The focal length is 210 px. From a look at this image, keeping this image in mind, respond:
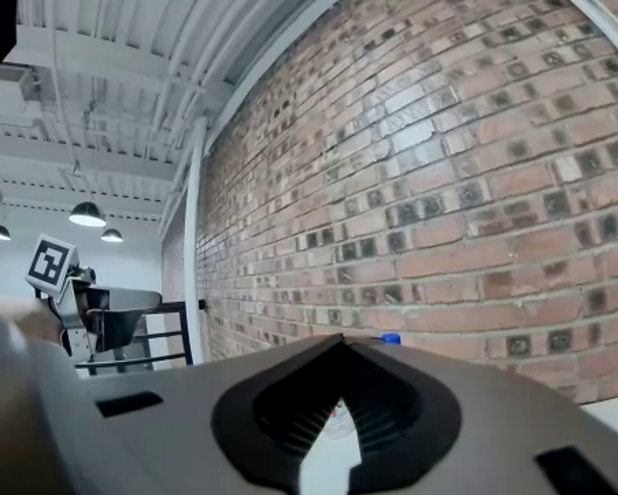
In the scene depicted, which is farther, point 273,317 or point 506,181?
point 273,317

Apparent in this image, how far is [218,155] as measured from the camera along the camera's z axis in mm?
1508

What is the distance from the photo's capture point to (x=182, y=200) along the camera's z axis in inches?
103.74

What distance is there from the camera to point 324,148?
628 millimetres

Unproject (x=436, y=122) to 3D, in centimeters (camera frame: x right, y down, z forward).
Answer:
(27.8, -28.0, 35.8)

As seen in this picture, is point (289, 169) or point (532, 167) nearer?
point (532, 167)

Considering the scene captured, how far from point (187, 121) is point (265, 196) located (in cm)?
159.1

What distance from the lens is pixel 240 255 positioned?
1058mm

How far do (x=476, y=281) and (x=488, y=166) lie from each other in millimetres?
227

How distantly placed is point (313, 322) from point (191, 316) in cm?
104.5

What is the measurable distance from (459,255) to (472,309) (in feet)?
0.356

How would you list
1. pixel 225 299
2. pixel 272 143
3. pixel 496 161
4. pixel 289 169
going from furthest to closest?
pixel 225 299
pixel 272 143
pixel 289 169
pixel 496 161

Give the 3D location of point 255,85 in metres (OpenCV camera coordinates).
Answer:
(-0.384, -1.034, 1.124)

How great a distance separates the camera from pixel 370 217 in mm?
495

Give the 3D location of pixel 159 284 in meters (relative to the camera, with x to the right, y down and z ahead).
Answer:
(-3.235, 0.824, 4.102)

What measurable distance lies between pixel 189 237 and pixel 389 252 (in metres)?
1.386

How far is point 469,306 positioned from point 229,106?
195.1 cm

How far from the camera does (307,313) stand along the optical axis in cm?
66.5

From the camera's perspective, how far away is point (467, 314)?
1.056ft

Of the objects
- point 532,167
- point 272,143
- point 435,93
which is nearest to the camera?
point 532,167

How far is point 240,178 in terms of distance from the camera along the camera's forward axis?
3.651 ft

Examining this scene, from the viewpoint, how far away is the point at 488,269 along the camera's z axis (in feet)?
0.969
